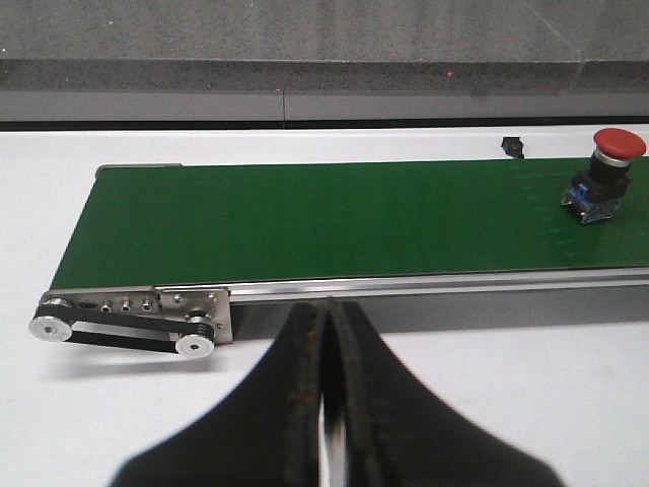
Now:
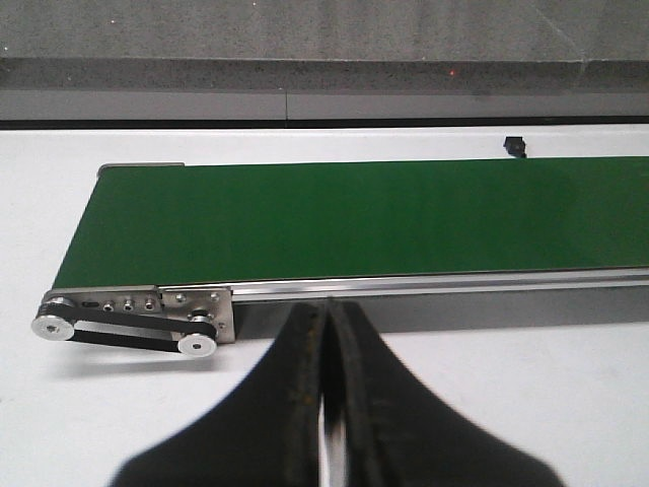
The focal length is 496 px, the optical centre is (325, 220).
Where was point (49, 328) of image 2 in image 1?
[46, 329]
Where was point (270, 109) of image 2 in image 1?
[268, 109]
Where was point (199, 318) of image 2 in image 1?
[197, 318]
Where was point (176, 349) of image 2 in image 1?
[174, 350]
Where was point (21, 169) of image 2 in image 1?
[19, 171]
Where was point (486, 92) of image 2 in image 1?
[483, 93]
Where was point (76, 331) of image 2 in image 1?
[74, 332]
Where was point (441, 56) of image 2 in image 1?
[439, 57]
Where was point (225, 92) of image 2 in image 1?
[223, 93]
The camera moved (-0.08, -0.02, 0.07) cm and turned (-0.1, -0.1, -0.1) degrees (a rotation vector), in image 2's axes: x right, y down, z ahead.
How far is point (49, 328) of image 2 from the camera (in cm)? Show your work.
Same point in image 1: (46, 329)
Lens distortion: small
With the camera's turn undone = (46, 329) rotated by (0.1, 0.1, 0.1) degrees = (47, 328)
Shift in x = 47 - 49 = -2 px, too small to triangulate
Depth by eye ≈ 34.4 cm
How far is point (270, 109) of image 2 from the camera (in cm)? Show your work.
Same point in image 1: (268, 109)
Lens distortion: small
With the camera's turn undone = (268, 109) rotated by (0.1, 0.1, 0.1) degrees = (269, 108)
Shift in x = 269 - 270 = -1 px, too small to triangulate
Depth by eye ≈ 64.9 cm
